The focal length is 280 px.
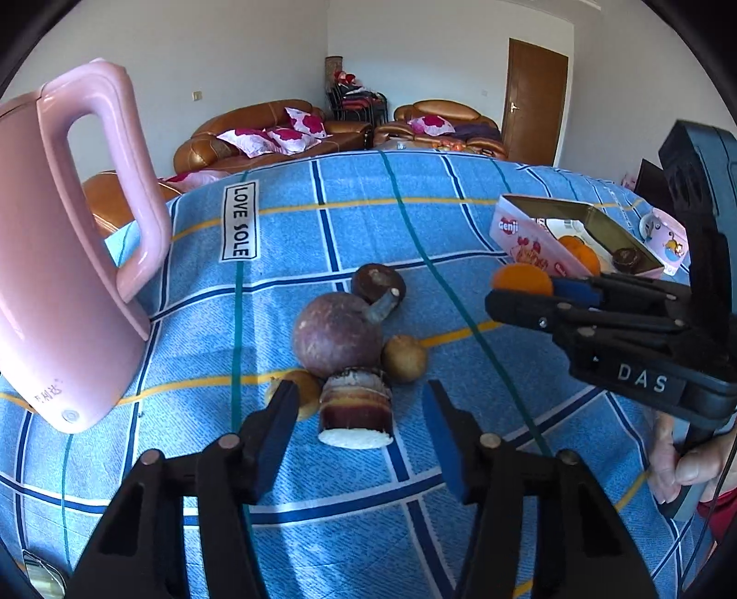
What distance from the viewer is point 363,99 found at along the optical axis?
112.57 inches

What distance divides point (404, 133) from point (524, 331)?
332.9 centimetres

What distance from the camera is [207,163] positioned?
5.401 ft

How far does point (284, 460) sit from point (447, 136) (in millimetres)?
3456

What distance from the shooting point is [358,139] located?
2643mm

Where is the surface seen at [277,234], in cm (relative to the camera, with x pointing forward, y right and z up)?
(22.8, -7.1, 7.0)

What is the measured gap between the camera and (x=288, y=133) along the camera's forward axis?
2.023m

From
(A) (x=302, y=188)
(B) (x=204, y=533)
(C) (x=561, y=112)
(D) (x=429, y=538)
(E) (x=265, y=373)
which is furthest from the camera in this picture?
(C) (x=561, y=112)

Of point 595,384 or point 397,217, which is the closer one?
point 595,384

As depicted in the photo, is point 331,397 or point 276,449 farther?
point 331,397

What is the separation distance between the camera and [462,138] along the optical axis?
2.664m

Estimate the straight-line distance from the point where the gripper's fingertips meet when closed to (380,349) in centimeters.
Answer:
2.2

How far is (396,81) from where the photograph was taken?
2974mm

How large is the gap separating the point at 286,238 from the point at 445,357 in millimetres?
159

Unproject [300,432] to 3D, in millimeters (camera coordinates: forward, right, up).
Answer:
(133, -30, -59)

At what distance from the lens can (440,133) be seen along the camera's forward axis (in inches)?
104.92

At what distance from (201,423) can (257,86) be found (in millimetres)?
3292

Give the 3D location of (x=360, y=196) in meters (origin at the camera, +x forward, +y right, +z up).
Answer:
(0.261, 0.000, 0.117)

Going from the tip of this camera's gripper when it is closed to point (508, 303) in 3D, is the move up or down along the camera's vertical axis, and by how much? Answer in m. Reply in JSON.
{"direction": "up", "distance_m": 0.041}

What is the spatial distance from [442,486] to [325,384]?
0.075m

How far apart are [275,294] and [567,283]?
195 millimetres

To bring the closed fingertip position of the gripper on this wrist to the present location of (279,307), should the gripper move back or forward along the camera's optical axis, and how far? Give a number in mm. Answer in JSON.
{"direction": "forward", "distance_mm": 59}

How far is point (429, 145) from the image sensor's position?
1820mm

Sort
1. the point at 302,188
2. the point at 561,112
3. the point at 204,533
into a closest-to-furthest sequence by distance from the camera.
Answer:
the point at 204,533 < the point at 302,188 < the point at 561,112

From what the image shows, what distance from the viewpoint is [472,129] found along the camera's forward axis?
2644 mm

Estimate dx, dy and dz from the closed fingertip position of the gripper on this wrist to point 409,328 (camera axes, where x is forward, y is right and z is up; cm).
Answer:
(5.2, 3.3, 2.6)

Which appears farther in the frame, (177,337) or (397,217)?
(397,217)
